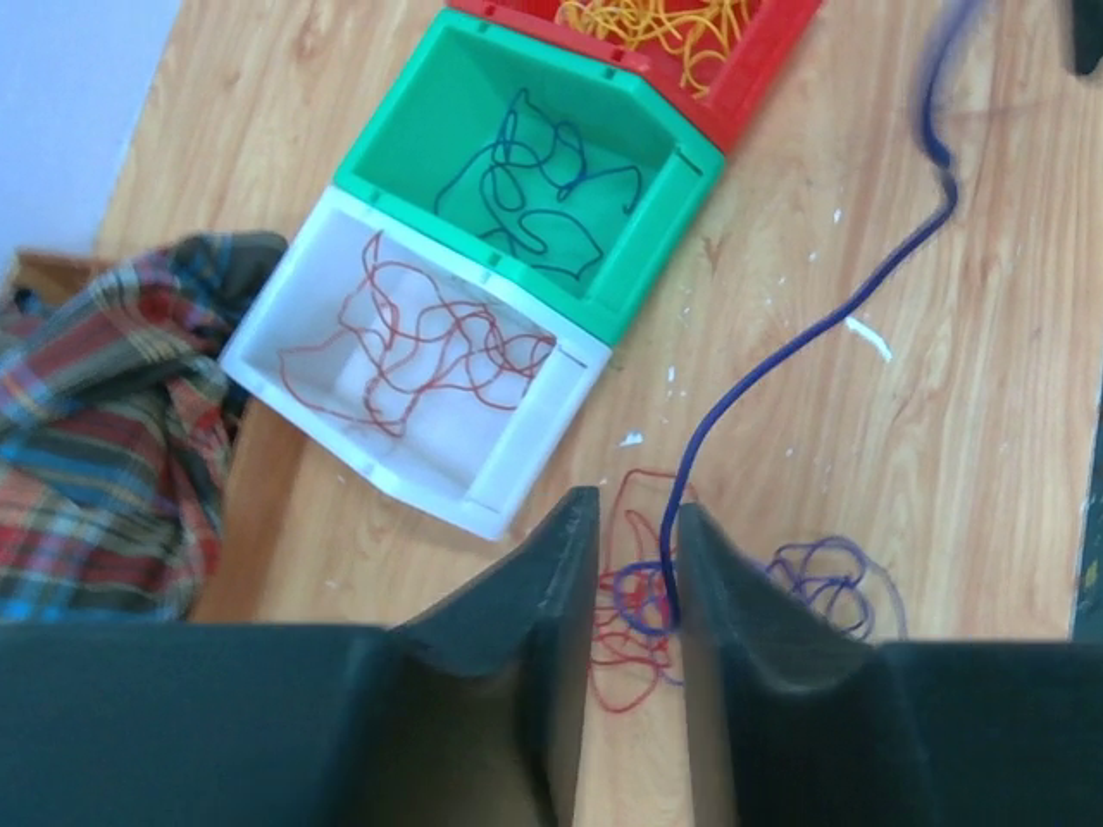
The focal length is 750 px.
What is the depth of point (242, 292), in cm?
43.0
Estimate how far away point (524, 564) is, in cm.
10.4
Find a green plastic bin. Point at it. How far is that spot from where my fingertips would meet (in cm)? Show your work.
Where the fingertips would meet: pixel (637, 514), depth ≈ 14.9 cm
Green plastic bin: pixel (564, 207), depth ≈ 45.5 cm
Ahead = object depth - fingertip depth = 45.5 - 14.9 = 30.6 cm
Right of the fingertips ≈ -4.6 cm
Down from the fingertips ≈ -14.9 cm
Distance = √(ahead² + right² + down²) = √(30.6² + (-4.6)² + (-14.9)²) = 34.3 cm
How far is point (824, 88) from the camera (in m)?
0.427
